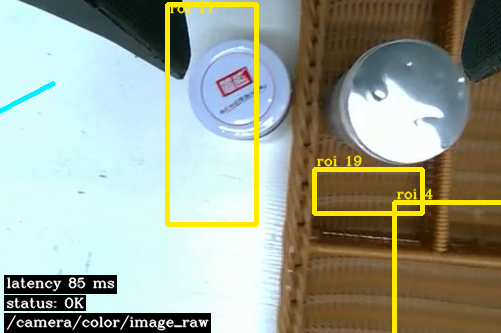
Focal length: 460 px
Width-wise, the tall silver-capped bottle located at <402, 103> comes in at 6.0 centimeters.
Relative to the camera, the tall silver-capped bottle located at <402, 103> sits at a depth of 20.9 centimeters.
